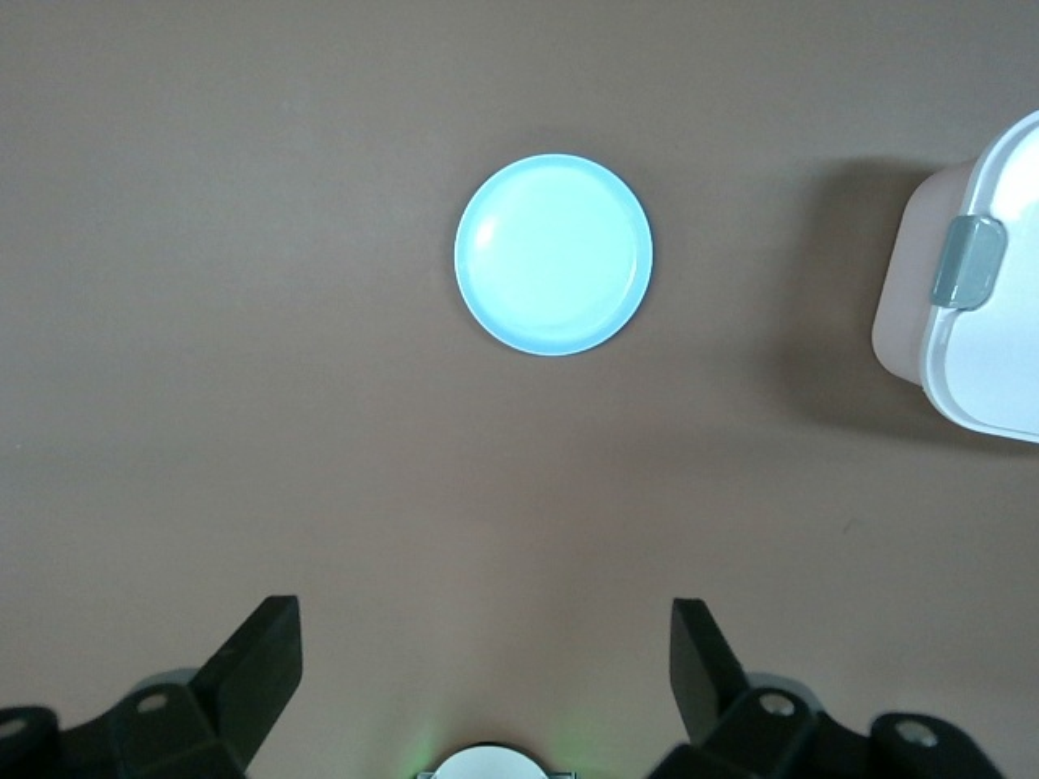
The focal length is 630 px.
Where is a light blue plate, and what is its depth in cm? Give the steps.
Location: (554, 244)
Edge pixels: (553, 154), (553, 354)
Size in pixels = 354 - 154 = 200 px
Real size: about 18.5 cm
Depth = focal length * real size / size in pixels = 630 * 18.5 / 200 = 58.3 cm
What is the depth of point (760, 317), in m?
0.613
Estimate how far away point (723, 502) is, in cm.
65.3
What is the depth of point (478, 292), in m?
0.608
